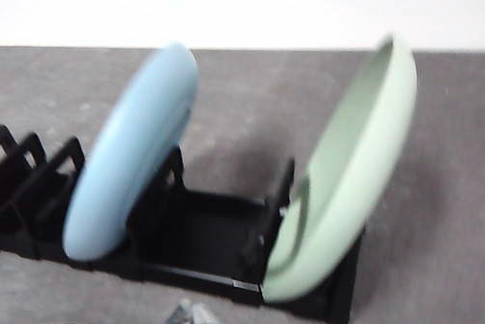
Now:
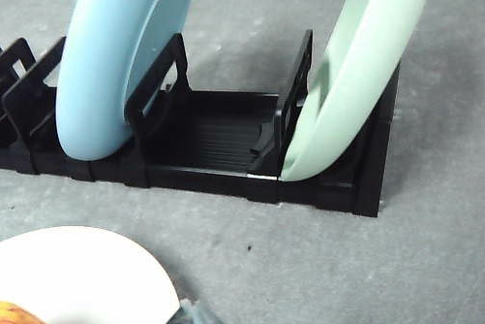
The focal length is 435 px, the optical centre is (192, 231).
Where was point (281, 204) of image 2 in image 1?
[262, 308]
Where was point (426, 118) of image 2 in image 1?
[394, 233]
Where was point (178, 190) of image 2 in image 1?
[169, 287]
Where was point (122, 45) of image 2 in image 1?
[127, 177]
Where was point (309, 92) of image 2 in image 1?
[290, 204]
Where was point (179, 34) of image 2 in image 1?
[178, 147]
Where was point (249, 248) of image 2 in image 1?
out of view
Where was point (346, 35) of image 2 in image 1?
[323, 161]
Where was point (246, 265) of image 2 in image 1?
out of view
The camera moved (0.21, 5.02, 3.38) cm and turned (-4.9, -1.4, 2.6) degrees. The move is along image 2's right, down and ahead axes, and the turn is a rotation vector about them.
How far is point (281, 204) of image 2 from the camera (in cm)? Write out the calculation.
Match in image 1: (262, 308)
Lens distortion: small
Corrected for the turn = (262, 308) rotated by (4.9, 1.4, -2.6) degrees = (275, 267)
Shift in y = 267 - 204 = 63 px
Pixels from centre = 267 - 231 = 36 px
Depth = (focal length * move down - pixels from centre * move ahead) / shift = (435 * 5.02 - 36 * 3.38) / 63 = (2183.7 - 121.68) / 63 = 2062.02 / 63 = 32.7 cm
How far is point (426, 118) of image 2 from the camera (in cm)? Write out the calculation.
Match in image 1: (394, 233)
Lens distortion: small
Corrected for the turn = (394, 233) rotated by (4.9, 1.4, -2.6) degrees = (407, 186)
Shift in y = 186 - 118 = 68 px
Pixels from centre = 186 - 231 = -45 px
Depth = (focal length * move down - pixels from centre * move ahead) / shift = (435 * 5.02 - (-45) * 3.38) / 68 = (2183.7 - (-152.1)) / 68 = 2335.8 / 68 = 34.4 cm
